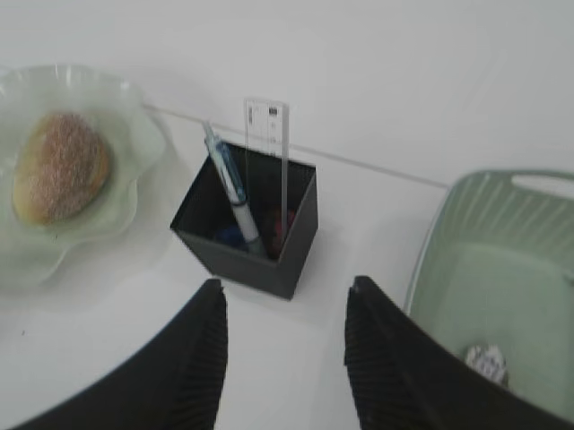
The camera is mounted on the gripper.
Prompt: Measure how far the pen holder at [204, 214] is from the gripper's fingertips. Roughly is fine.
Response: 0.20 m away.

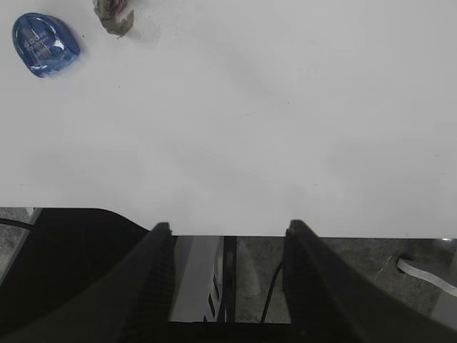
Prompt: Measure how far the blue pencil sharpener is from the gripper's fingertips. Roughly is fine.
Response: 0.20 m away.

